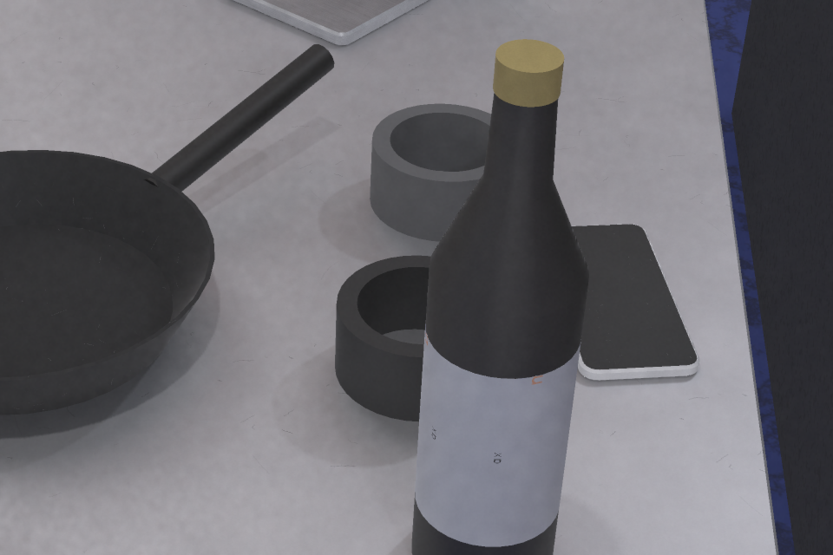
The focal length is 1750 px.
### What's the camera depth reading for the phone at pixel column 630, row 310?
Approximately 110.8 cm

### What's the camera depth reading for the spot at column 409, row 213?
Approximately 116.7 cm

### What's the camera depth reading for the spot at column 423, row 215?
Approximately 116.3 cm

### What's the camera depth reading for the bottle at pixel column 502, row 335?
Approximately 80.7 cm

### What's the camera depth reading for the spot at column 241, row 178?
Approximately 122.4 cm

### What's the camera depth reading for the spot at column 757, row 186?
Approximately 266.7 cm

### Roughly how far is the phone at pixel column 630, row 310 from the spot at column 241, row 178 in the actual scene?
Approximately 29.6 cm

